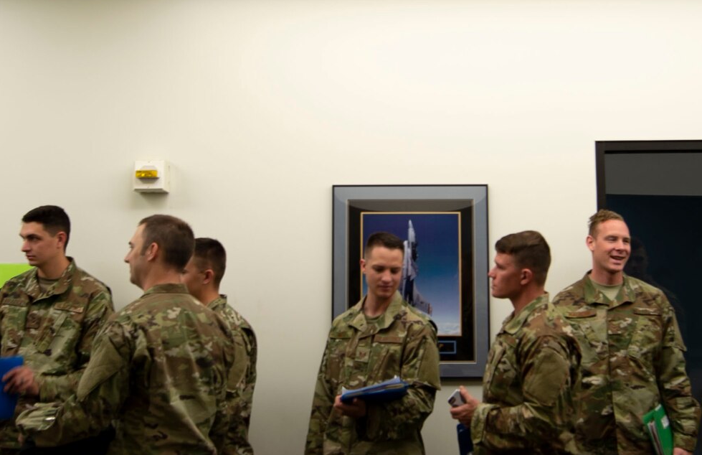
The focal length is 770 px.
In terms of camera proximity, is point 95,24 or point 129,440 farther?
point 95,24

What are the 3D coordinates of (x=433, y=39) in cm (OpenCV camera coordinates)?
(47, -101, 435)

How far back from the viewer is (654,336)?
3522mm

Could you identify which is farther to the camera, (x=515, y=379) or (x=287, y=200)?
(x=287, y=200)

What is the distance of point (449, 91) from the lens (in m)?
4.29

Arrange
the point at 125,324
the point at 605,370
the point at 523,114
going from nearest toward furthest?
the point at 125,324, the point at 605,370, the point at 523,114

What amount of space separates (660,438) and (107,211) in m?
3.06

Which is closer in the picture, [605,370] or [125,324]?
[125,324]

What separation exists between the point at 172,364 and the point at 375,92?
84.0 inches

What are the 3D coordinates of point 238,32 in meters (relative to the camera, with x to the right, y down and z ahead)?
(-0.59, -1.04, 4.47)

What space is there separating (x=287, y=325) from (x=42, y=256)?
3.99ft

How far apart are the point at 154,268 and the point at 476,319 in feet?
5.94

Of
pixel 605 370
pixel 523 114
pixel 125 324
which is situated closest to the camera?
pixel 125 324

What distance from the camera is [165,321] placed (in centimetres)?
276

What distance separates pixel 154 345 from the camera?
2716 mm

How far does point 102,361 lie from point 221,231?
67.2 inches

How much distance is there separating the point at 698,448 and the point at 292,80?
3493 millimetres

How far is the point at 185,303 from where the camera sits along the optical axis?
2.87 metres

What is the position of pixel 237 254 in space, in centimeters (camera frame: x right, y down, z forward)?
(-59, 16, 428)

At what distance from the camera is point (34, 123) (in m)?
4.50

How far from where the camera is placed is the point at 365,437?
3440 millimetres

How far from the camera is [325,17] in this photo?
4413 mm

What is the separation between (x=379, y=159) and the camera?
168 inches
